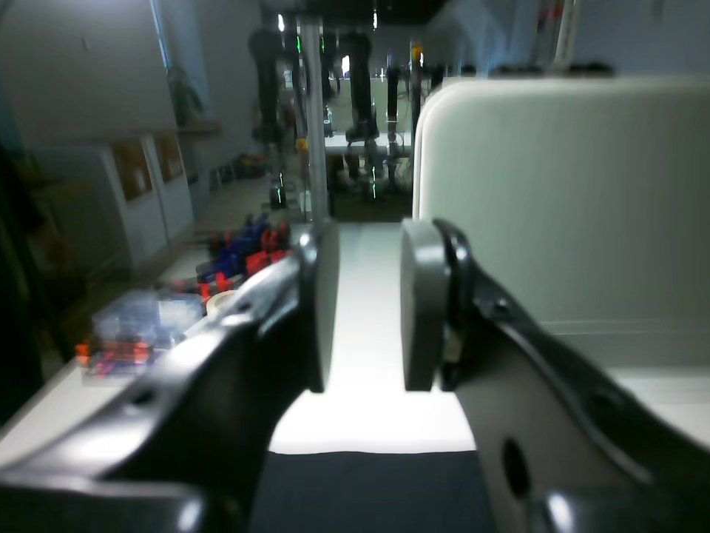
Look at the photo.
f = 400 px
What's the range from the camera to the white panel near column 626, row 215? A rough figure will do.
0.53 m

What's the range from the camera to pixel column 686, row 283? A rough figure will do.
0.57 m

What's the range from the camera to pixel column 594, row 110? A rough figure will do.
0.49 m

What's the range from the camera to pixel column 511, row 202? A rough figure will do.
0.53 m

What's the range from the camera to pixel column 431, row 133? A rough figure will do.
0.51 m

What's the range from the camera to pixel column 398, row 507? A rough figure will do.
0.47 m

